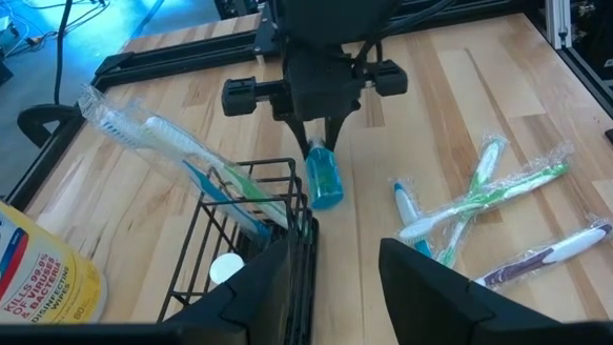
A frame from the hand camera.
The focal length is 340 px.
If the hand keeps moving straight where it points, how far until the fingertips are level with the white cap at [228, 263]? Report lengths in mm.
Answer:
Approx. 89 millimetres.
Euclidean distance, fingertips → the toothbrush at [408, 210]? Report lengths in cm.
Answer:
Approx. 23.0 centimetres.
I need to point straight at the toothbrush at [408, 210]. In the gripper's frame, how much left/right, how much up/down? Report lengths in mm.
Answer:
85 millimetres to the right, then 71 millimetres down.
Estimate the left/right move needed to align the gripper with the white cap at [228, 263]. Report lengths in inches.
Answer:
2.4 inches to the left.
